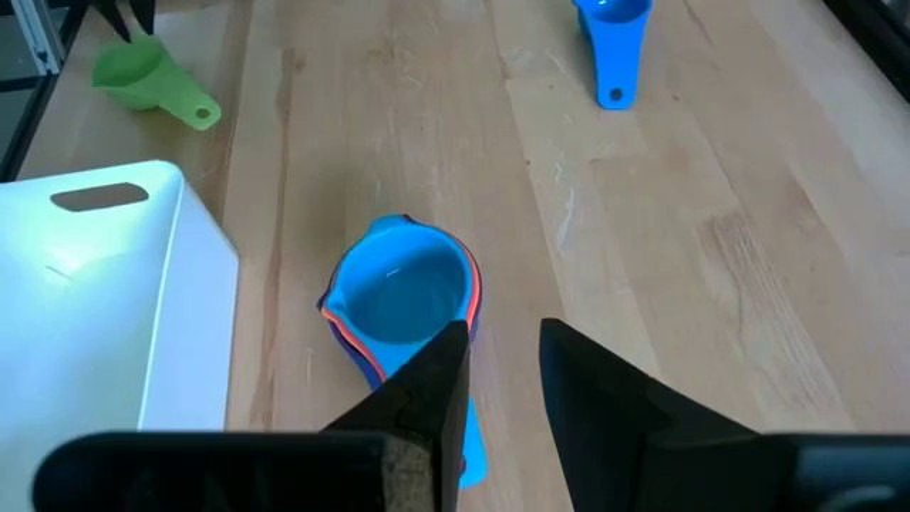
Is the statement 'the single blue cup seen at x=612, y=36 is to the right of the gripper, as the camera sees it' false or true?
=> true
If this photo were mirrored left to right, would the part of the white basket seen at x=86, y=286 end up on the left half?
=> no
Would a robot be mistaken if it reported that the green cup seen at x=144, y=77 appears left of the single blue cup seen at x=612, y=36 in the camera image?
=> no
